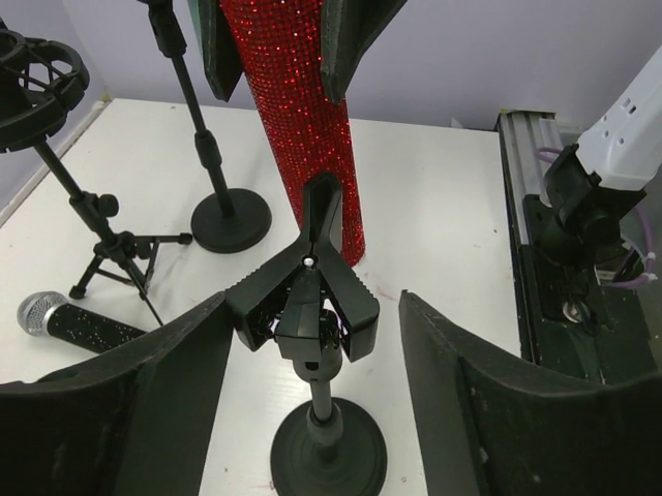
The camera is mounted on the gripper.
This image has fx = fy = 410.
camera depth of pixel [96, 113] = 73.5 centimeters
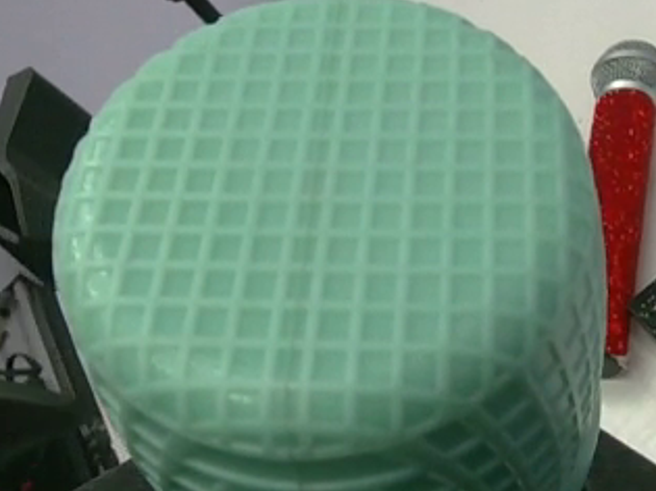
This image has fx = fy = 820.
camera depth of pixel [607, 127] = 49.4 centimeters
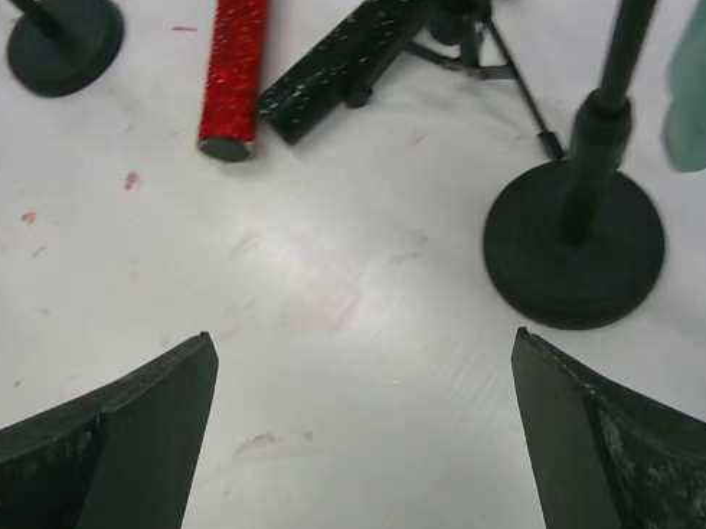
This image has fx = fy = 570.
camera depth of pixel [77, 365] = 41.1 centimeters
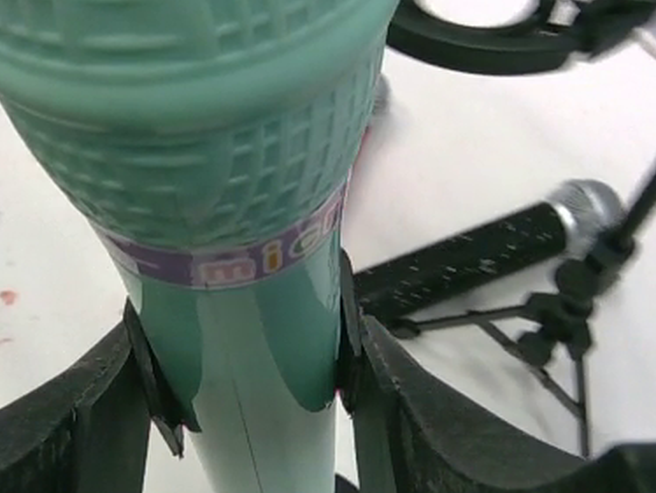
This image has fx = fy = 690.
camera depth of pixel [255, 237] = 9.2 centimeters
